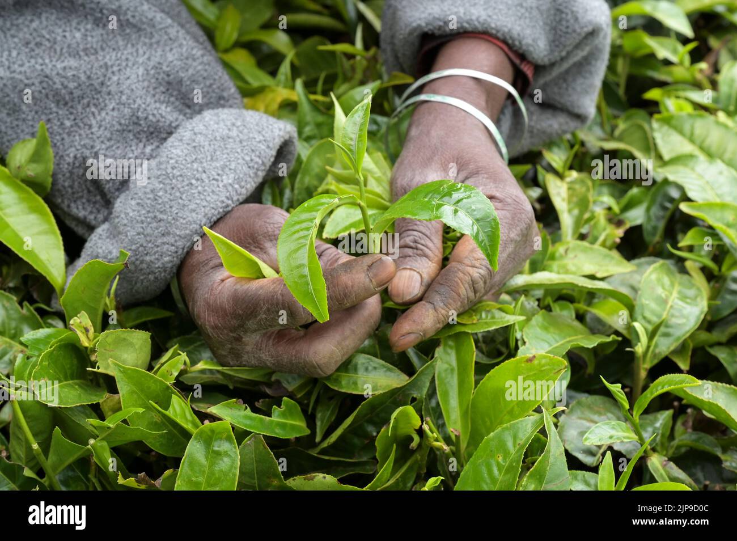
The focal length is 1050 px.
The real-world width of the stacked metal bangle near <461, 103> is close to 0.066 meters.
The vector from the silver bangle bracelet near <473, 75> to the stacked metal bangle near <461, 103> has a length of 0.024 meters.
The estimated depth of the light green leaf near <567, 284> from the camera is 0.514 meters.
